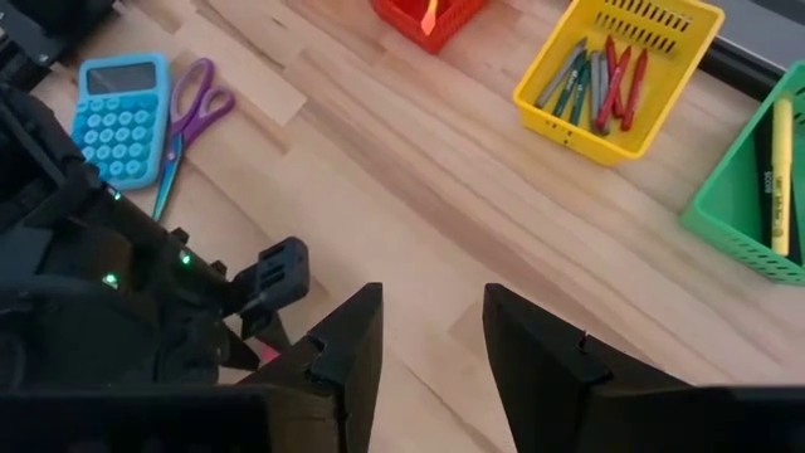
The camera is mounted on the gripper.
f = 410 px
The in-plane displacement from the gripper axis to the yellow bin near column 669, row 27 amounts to 9.1 inches to the right and 3.8 inches up.
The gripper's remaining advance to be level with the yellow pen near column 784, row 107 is 9.7 inches.
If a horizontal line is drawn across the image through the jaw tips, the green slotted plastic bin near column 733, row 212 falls above it.
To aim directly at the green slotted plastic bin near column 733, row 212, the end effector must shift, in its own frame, down.
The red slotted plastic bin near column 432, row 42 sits 14.1 inches from the gripper's fingertips.
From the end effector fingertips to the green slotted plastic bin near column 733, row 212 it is 14.3 inches.
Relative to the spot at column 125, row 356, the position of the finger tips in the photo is higher.
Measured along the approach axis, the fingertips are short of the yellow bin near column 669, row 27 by 12.1 inches.
